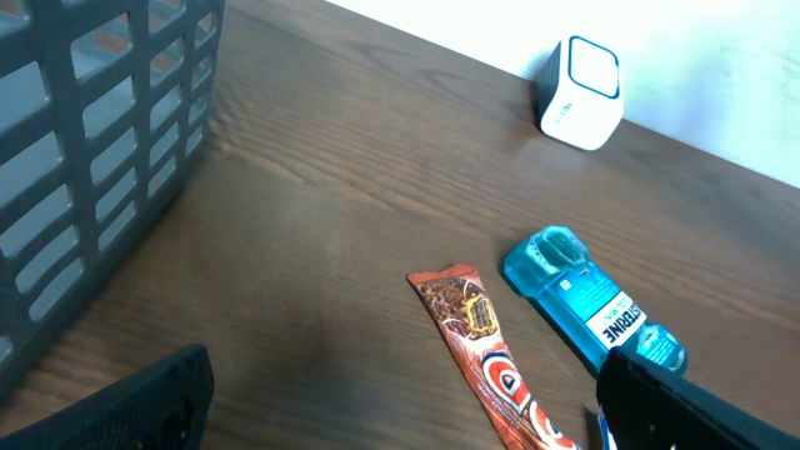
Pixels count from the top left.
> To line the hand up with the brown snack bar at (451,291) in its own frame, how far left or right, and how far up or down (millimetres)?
The gripper should go 33 millimetres to the right and 84 millimetres down.
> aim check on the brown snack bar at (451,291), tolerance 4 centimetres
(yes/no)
No.
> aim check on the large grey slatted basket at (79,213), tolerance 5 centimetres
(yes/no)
No.
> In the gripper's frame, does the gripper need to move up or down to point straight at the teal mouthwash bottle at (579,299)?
It's down in the gripper's frame.
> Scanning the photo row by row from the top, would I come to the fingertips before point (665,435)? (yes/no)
Yes.
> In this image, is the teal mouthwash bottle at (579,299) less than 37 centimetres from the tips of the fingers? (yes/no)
Yes.
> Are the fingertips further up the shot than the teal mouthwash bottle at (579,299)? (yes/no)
No.
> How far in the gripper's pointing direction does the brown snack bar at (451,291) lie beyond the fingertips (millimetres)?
Looks like 150 millimetres.
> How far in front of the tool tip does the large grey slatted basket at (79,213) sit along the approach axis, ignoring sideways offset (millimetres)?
About 64 millimetres, forward only.
